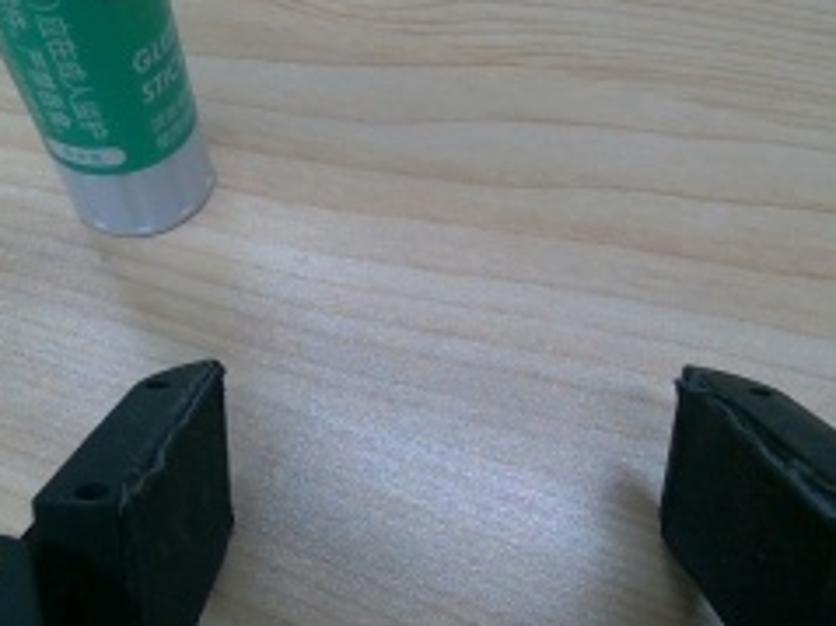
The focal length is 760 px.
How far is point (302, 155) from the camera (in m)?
0.140
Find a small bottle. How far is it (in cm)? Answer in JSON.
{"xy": [82, 29], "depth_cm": 9.7}
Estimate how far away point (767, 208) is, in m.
0.135
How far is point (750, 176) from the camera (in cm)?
13.8
